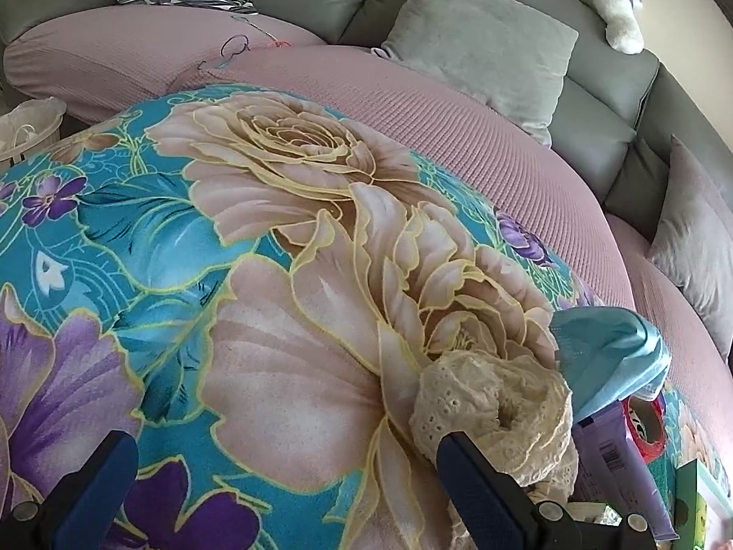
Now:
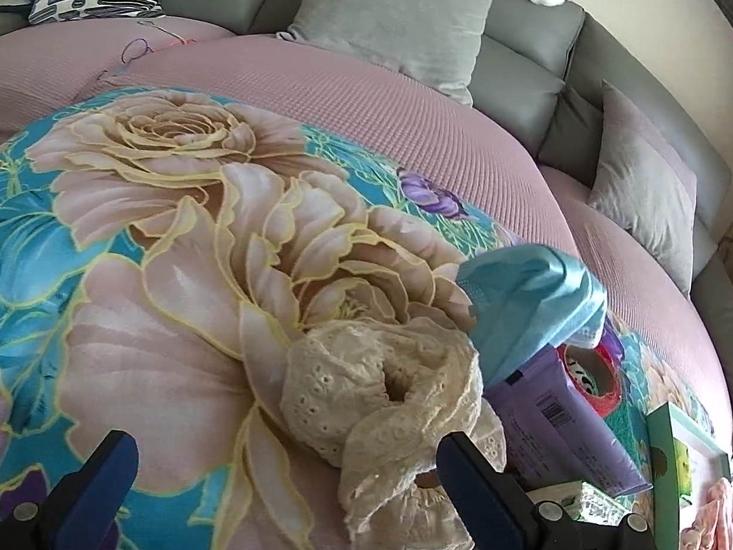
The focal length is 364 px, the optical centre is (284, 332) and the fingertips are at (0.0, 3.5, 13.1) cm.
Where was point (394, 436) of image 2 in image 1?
[505, 456]
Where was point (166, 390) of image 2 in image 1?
[311, 395]
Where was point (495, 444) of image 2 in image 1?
[570, 474]
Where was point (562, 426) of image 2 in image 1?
[616, 471]
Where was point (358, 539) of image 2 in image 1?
[457, 543]
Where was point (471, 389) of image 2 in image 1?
[564, 421]
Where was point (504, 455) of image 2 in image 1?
[573, 484]
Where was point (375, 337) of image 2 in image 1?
[490, 369]
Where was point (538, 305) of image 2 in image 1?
[621, 361]
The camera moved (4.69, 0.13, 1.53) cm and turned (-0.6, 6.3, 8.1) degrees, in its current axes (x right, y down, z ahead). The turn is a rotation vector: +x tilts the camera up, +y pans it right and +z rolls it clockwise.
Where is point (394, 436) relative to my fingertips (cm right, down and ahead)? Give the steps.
Match in image 1: (505, 456)
Lens distortion: too large to triangulate
Depth ≈ 11.2 cm
Right of the camera ≈ 3.6 cm
Down from the camera ≈ 3.4 cm
Offset = (right, down, depth) − fingertips = (3.6, 3.4, 11.2) − (0.0, 3.5, 13.1) = (3.6, -0.1, -1.9) cm
If I closed now, would that point be between the fingertips? maybe
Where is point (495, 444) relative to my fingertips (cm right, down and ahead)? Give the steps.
Match in image 1: (570, 474)
Lens distortion: too large to triangulate
Depth ≈ 12.5 cm
Right of the camera ≈ 8.6 cm
Down from the camera ≈ 4.6 cm
Offset = (right, down, depth) − fingertips = (8.6, 4.6, 12.5) − (0.0, 3.5, 13.1) = (8.6, 1.1, -0.6) cm
If I closed now, would that point be between the fingertips? no
